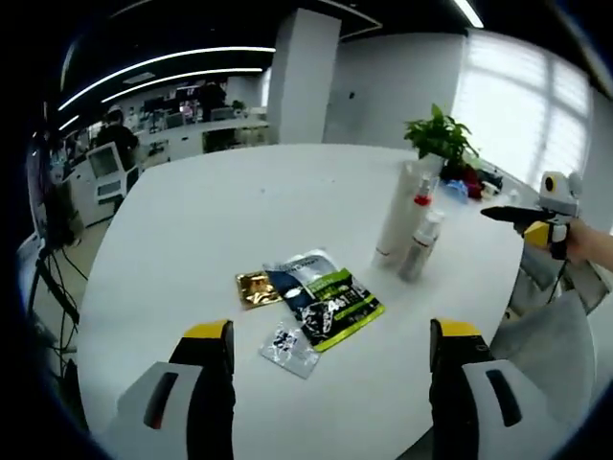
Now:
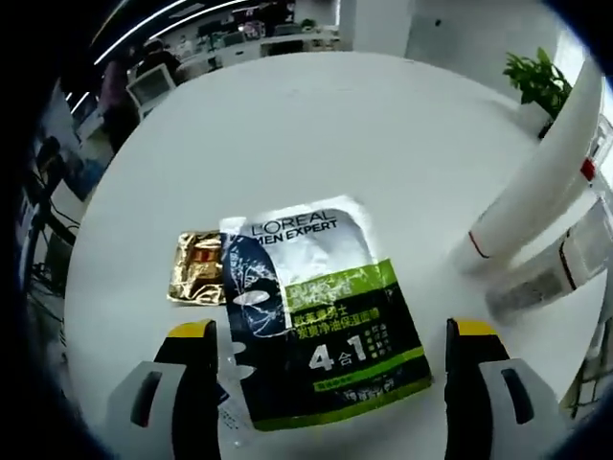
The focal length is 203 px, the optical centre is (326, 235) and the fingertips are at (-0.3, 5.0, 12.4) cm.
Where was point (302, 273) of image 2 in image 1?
[311, 279]
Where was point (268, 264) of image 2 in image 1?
[294, 279]
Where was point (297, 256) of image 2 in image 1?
[306, 274]
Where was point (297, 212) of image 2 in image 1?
[297, 258]
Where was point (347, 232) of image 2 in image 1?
[323, 262]
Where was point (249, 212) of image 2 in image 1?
[271, 260]
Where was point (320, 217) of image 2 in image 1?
[309, 258]
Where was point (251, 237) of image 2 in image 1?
[280, 271]
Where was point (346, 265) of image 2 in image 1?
[328, 273]
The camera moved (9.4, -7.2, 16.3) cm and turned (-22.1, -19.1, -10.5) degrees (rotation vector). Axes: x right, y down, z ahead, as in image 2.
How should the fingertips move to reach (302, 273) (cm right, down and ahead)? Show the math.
In image 1: (311, 279)
Lens distortion: small
Corrected for the turn = (311, 279) rotated by (22.1, 19.1, 10.5) degrees = (380, 202)
Parallax in x = 380 - 302 = 78 px
Pixels from centre = 380 - 326 = 54 px
Depth = (focal length × move right - pixels from centre × move ahead) / parallax = (203 × 9.4 - 54 × 16.3) / 78 = (1908.2 - 880.2) / 78 = 1028 / 78 = 13.2 cm
Right of the camera = (x - centre x) × depth / focal length = (302 - 326) × 13.2 / 203 = -1.6 cm
Down from the camera = (y - centre y) × depth / focal length = (273 - 235) × 13.2 / 203 = 2.5 cm
From the fingertips = (right, down, depth) - fingertips = (-1.6, 2.5, 13.2) - (-0.3, 5.0, 12.4) = (-1.3, -2.5, 0.8) cm
Between the fingers? no
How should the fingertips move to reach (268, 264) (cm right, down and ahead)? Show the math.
In image 1: (294, 279)
Lens distortion: small
Corrected for the turn = (294, 279) rotated by (22.1, 19.1, 10.5) degrees = (363, 199)
Parallax in x = 363 - 268 = 95 px
Pixels from centre = 363 - 326 = 37 px
Depth = (focal length × move right - pixels from centre × move ahead) / parallax = (203 × 9.4 - 37 × 16.3) / 95 = (1908.2 - 603.1) / 95 = 1305.1 / 95 = 13.7 cm
Right of the camera ≈ -4.1 cm
Down from the camera ≈ 2.1 cm
From the fingertips = (right, down, depth) - fingertips = (-4.1, 2.1, 13.7) - (-0.3, 5.0, 12.4) = (-3.8, -2.9, 1.3) cm
Between the fingers? no
